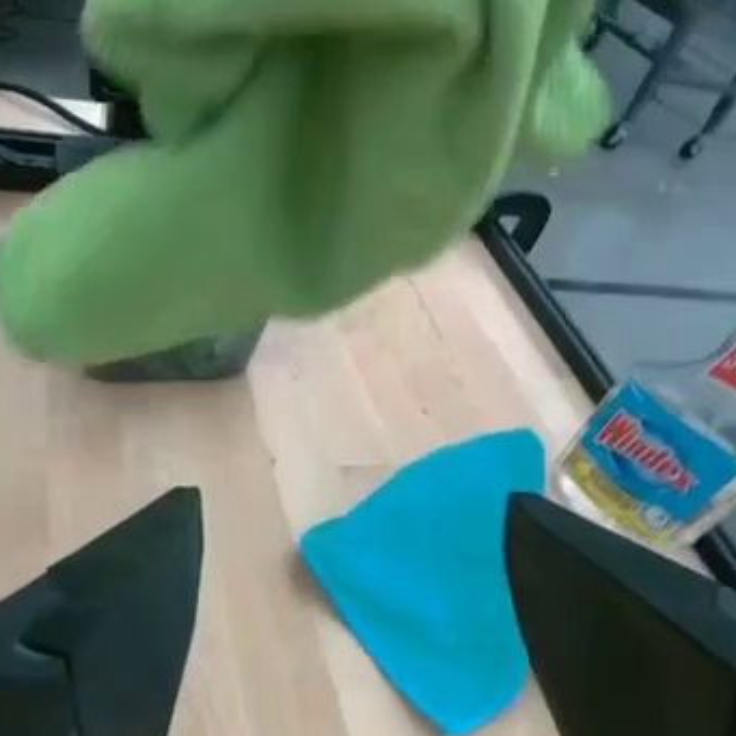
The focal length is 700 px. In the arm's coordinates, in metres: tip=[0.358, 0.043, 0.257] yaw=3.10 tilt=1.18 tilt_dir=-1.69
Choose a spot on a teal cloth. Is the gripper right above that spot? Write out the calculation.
Teal cloth: at (404, 560)
Going straight down, the gripper lands: below the picture
Offset right in the picture ≈ 0.099 m
Offset up in the picture ≈ 0.156 m
Picture right, in the arm's axes = (cos(yaw), sin(yaw)) = (cos(3.10), sin(3.10)) = (-0.999, 0.042)
Picture up, in the arm's axes = (-sin(yaw), cos(yaw)) = (-0.042, -0.999)
Move = offset right × picture right + offset up × picture up = 0.099 × (-0.999, 0.042) + 0.156 × (-0.042, -0.999) = (-0.105, -0.152) m
New position = tip + move = (0.358, 0.043) + (-0.105, -0.152) = (0.253, -0.109) m
Length of the move = √((-0.105)² + (-0.152)²) = 0.185 m
Lined up (within 0.02 m)? 0.185 ≥ 0.02, so no
